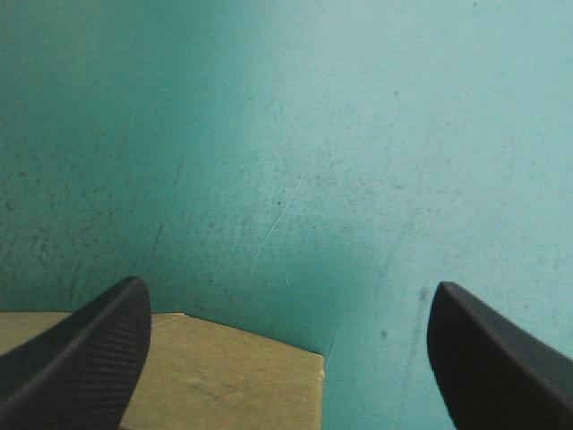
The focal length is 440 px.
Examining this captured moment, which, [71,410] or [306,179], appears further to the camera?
[306,179]

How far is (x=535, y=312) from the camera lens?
0.988 ft

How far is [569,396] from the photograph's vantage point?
0.07 m

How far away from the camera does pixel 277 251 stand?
1.050 ft

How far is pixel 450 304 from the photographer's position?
0.11 metres

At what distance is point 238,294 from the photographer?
12.55 inches

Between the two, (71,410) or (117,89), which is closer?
(71,410)

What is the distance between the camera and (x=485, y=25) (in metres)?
0.33

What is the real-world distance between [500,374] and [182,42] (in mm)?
322

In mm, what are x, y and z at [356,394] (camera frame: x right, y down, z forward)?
(49, 137, 305)

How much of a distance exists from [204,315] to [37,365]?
0.821 feet

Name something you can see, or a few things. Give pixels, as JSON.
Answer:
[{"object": "box", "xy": [224, 376]}]

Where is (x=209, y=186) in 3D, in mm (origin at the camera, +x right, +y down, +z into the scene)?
(-56, -6, 329)

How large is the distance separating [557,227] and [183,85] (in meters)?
0.29

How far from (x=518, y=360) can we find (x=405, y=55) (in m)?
0.29

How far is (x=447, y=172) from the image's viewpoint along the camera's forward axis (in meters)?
0.32

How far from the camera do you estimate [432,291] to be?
308mm
